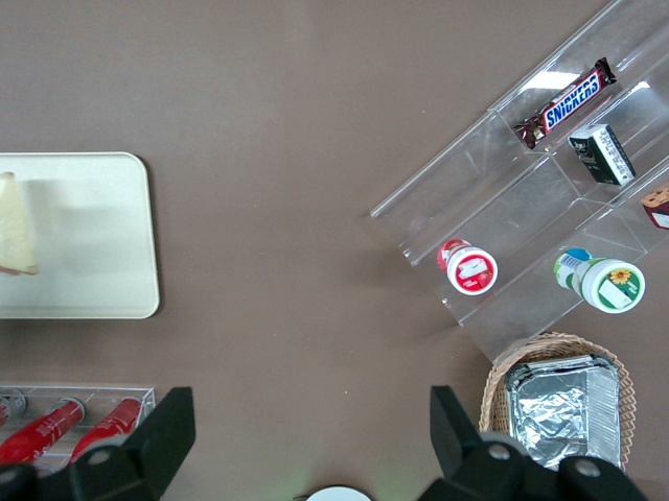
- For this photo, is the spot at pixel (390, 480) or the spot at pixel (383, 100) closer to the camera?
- the spot at pixel (383, 100)
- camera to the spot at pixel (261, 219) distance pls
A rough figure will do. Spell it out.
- twenty-four inches
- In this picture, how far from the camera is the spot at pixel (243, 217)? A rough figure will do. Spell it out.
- twenty-four inches
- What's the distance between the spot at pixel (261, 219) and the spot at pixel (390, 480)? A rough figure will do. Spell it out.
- nineteen inches
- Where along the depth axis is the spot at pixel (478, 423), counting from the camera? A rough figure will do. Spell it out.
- twenty-six inches
